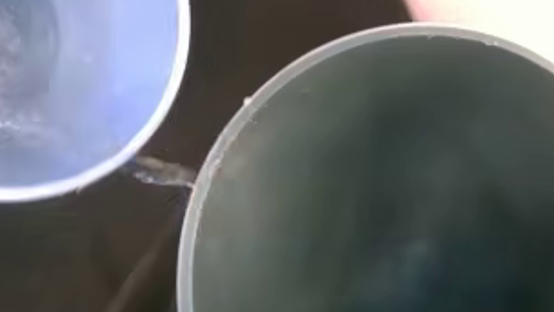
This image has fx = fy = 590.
[request] Are the camera and the teal cup located at x=422, y=282 separated by more than 20 cm?
[reply] Nope.
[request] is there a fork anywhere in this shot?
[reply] No, there's no fork in view.
[request] If you measured from the camera, would pixel x=502, y=164 or pixel x=182, y=136 be closer?
[reply] Pixel x=502, y=164.
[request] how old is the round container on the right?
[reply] Can't tell its age from the photo.
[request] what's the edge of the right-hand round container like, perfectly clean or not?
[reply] Not perfectly clean, its pale rim has a few small nicks or specks along it.
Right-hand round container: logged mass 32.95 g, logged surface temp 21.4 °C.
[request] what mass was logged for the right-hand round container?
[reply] Its logged mass is 32.95 g.
[request] What depth would a depth sensor at the camera report for pixel x=71, y=307?
[reply] Approximately 25.0 cm.
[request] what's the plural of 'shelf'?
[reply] shelves
